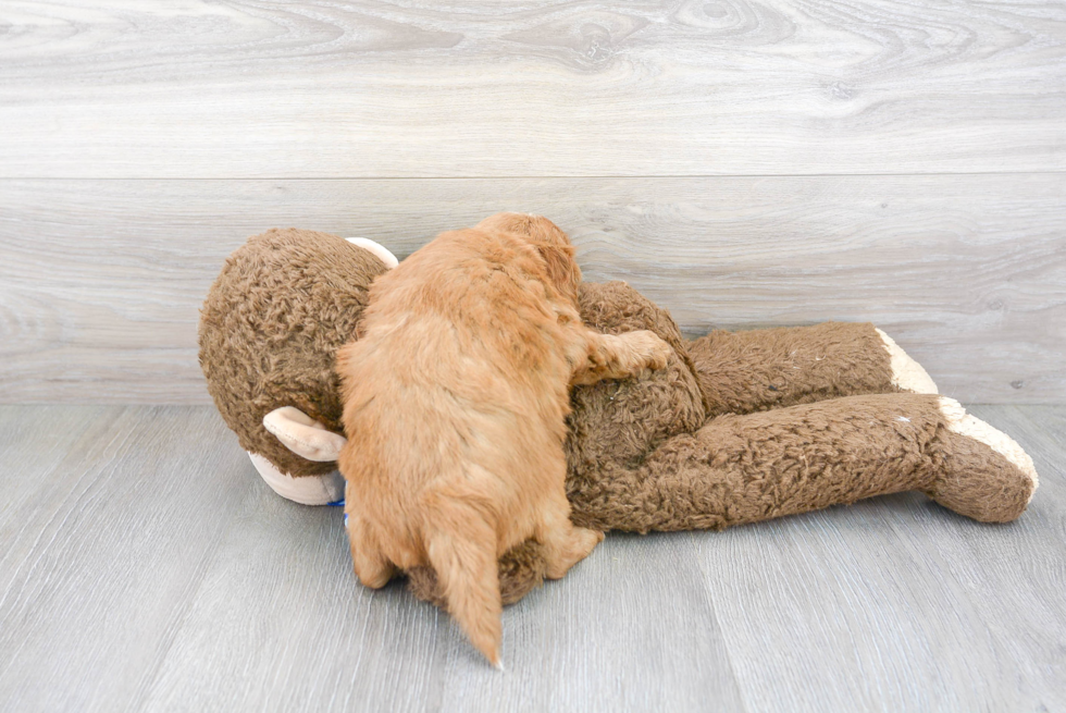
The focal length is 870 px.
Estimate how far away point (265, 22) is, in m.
0.716
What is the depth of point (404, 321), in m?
0.580
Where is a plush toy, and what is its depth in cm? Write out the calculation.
Position in the image: (617, 429)
Endpoints: (199, 337), (1034, 475)
Apparent span = sqrt((1034 - 199)^2 + (475 - 337)^2) = 846 px
Real span: about 63.5 cm
Distance from the camera = focal length * real span / apparent span = 870 * 63.5 / 846 = 65.3 cm
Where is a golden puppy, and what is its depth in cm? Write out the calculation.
Position in the image: (471, 413)
Endpoints: (448, 609), (510, 213)
Apparent span = sqrt((510 - 448)^2 + (609 - 213)^2) = 401 px
Real span: about 26.3 cm
Distance from the camera = focal length * real span / apparent span = 870 * 26.3 / 401 = 57.1 cm
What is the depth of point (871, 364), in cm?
75.1
